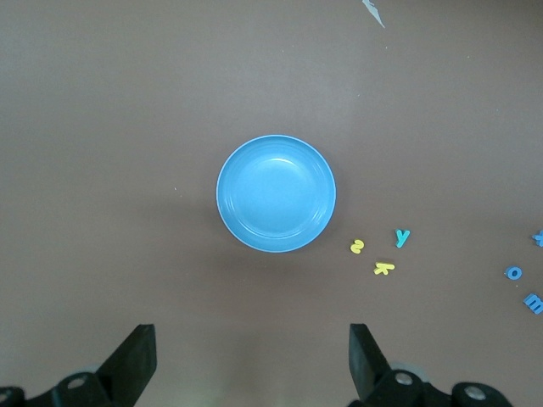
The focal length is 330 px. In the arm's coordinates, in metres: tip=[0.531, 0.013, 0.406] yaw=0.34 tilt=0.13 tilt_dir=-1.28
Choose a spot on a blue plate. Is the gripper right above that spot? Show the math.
Blue plate: at (276, 186)
Going straight down, the gripper lands at: (269, 190)
Error right in the image ≈ 0.011 m
Error up in the image ≈ 0.008 m
Image right, in the arm's axes = (cos(yaw), sin(yaw)) = (cos(0.34), sin(0.34)) = (0.943, 0.333)
Image up, in the arm's axes = (-sin(yaw), cos(yaw)) = (-0.333, 0.943)
Move = error right × image right + error up × image up = 0.011 × (0.943, 0.333) + 0.008 × (-0.333, 0.943) = (0.008, 0.011) m
New position = tip + move = (0.531, 0.013) + (0.008, 0.011) = (0.539, 0.024) m
Length of the move = √(0.008² + 0.011²) = 0.014 m
Lined up (within 0.02 m)? 0.014 < 0.02, so yes
